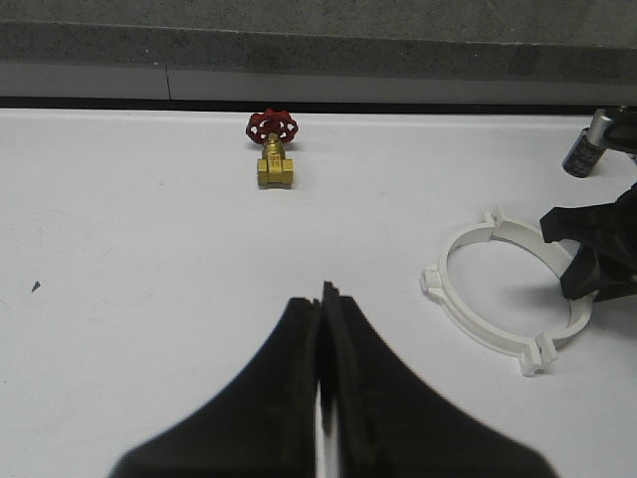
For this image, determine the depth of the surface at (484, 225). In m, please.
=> about 0.440 m
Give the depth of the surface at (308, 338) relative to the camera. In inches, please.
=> about 3.9 in
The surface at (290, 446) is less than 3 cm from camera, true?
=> no
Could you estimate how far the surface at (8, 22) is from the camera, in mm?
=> about 442 mm
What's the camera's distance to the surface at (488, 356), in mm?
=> about 370 mm
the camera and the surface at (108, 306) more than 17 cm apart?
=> yes
